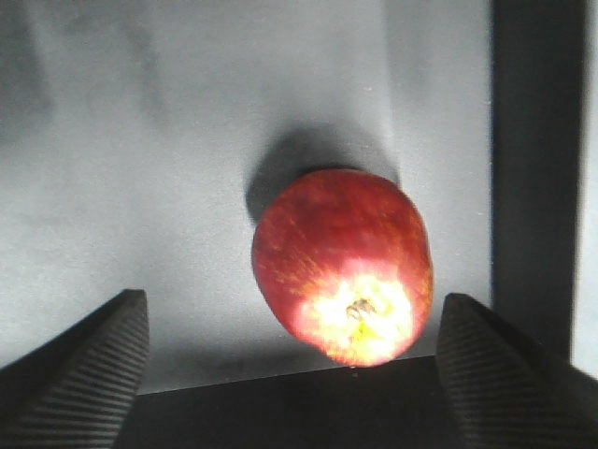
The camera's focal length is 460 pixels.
### In this picture, how far from the camera is the apple located at column 341, row 252 in mm? Roughly is fine.
About 160 mm.

### You're trying to reach the apple located at column 341, row 252. Move left or right?
Right.

